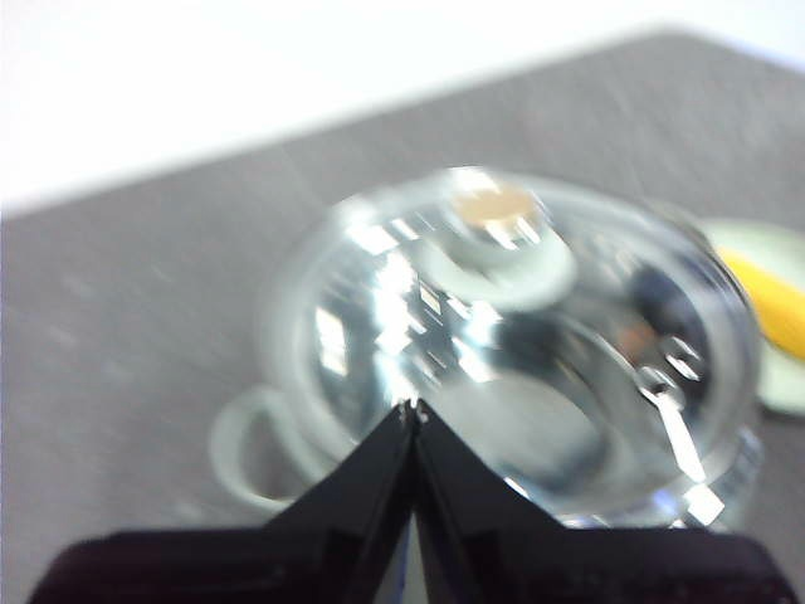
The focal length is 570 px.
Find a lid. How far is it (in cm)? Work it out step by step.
Location: (510, 276)
Edges: (283, 272), (751, 402)
Apparent span = √((751 - 283)² + (402 - 272)²) = 486 px
Physical span ≈ 24.3 cm
Distance = focal length · physical span / apparent span = 570 · 24.3 / 486 = 28.5 cm
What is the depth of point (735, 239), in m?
0.508
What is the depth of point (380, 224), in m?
0.372
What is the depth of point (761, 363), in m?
0.257
